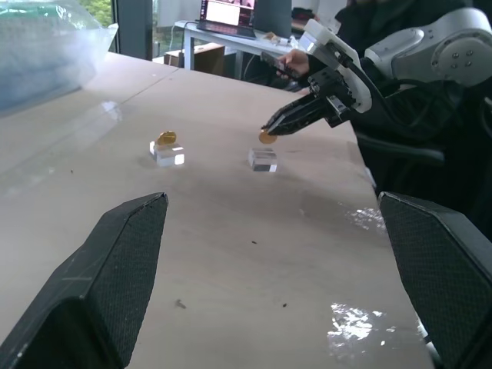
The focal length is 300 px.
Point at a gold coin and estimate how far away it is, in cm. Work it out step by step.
Location: (167, 137)
Edge pixels: (156, 139), (176, 137)
Size in the image = √((176 − 156)² + (139 − 137)²) = 20 px
True size ≈ 2.2 cm
Distance = focal length × true size ÷ size in the image = 300 × 2.2 ÷ 20 = 33.0 cm
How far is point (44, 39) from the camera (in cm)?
42.2
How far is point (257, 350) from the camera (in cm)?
18.4
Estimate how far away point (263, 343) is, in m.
0.188
